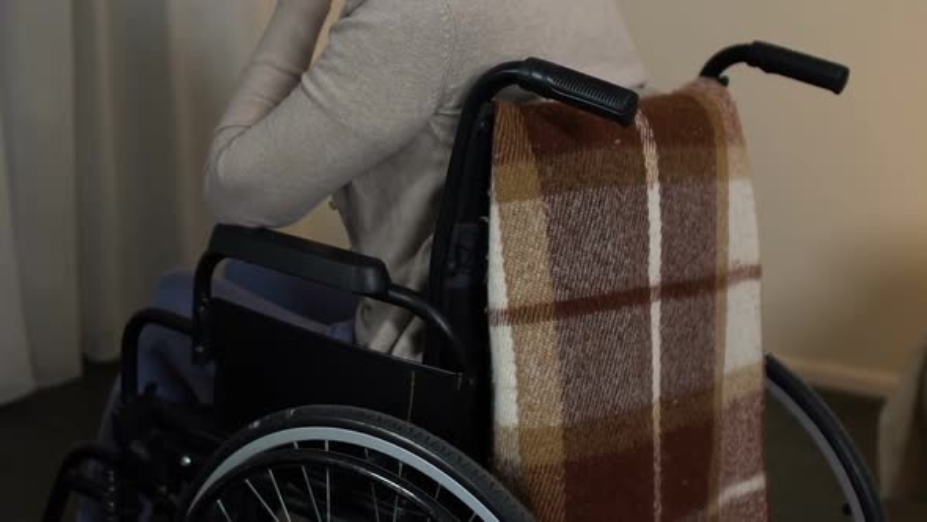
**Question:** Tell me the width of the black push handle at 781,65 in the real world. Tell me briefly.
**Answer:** Around 0.03 meters, I'd say.

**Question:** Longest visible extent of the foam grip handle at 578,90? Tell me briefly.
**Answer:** I make the foam grip handle at 578,90 about 0.12 meters.

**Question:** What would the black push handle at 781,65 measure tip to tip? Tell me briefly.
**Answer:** Best guess, 0.16 meters.

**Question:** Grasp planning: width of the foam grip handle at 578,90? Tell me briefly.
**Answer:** 0.03 meters wide.

